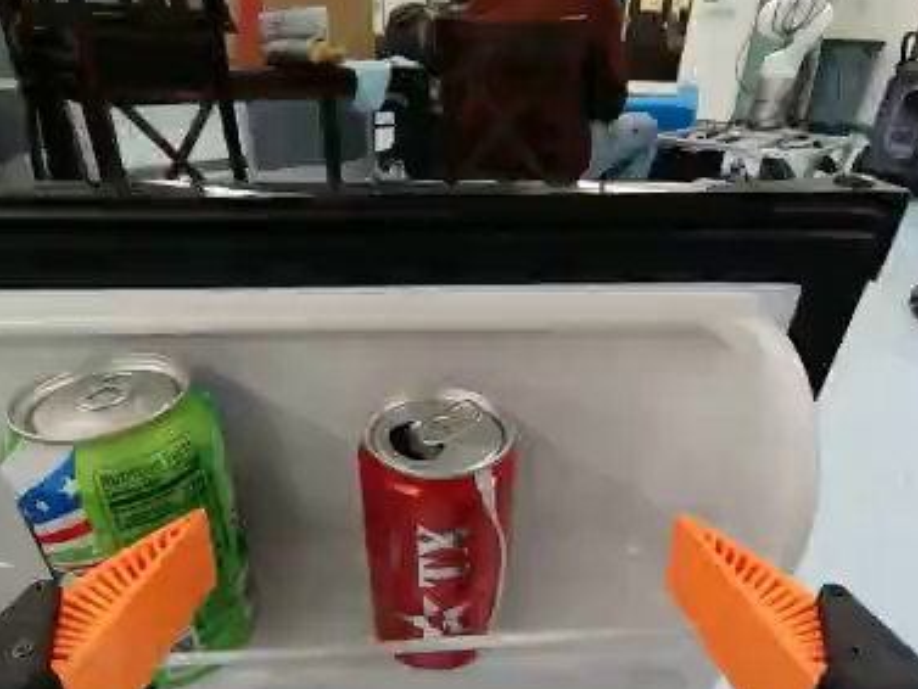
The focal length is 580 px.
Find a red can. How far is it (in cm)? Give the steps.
Location: (437, 451)
Edge pixels: (437, 393), (437, 636)
Size in pixels = 636 - 393 = 243 px
Actual size ≈ 9.0 cm
Distance = focal length · actual size / size in pixels = 580 · 9.0 / 243 = 21.5 cm
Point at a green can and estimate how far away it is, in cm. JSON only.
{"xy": [113, 446], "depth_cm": 16.9}
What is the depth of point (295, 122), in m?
3.603
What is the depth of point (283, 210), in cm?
19.3
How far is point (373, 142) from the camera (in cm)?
397.6
